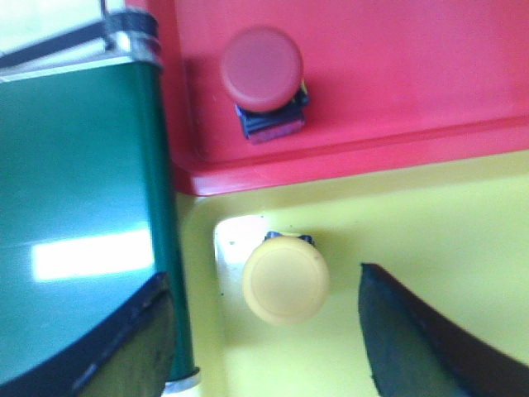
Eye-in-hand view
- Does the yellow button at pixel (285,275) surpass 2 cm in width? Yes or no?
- Yes
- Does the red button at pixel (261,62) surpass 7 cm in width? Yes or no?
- No
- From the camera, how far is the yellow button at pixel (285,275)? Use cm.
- 17.9 cm
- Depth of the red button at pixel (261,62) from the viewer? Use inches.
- 7.3 in
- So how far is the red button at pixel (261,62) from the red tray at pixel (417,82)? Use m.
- 0.123 m
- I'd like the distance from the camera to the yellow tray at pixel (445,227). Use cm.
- 25.1 cm
